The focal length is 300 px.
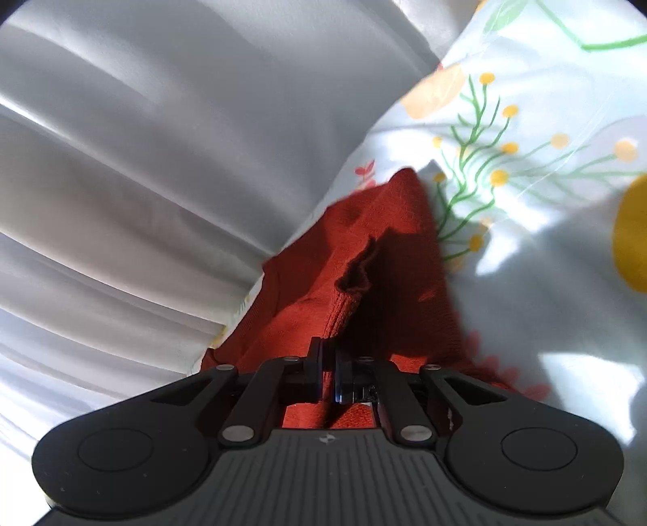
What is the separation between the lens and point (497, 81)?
0.539 ft

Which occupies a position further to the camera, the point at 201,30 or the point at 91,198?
the point at 91,198

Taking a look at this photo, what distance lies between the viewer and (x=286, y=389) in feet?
0.293

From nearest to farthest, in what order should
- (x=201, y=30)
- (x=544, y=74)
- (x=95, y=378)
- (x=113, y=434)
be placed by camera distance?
(x=113, y=434), (x=544, y=74), (x=201, y=30), (x=95, y=378)

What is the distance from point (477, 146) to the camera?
16.7 centimetres

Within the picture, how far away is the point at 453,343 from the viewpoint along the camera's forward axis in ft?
0.468

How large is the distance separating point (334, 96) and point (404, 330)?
0.986 ft

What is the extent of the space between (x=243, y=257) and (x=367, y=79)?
31.1 centimetres

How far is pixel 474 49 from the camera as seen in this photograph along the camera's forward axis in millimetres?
181

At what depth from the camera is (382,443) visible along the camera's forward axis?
0.177 ft

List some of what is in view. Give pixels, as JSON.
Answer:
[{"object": "sweater", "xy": [364, 259]}]

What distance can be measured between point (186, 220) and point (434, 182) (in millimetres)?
327

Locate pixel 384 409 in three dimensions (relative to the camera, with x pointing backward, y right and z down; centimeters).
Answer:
(-6.7, 1.4, 3.2)

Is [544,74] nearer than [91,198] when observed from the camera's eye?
Yes

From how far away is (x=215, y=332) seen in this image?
0.512m

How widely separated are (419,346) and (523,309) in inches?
2.25

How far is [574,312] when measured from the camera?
0.098 metres

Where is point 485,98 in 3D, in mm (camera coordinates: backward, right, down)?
(-174, 118, -132)
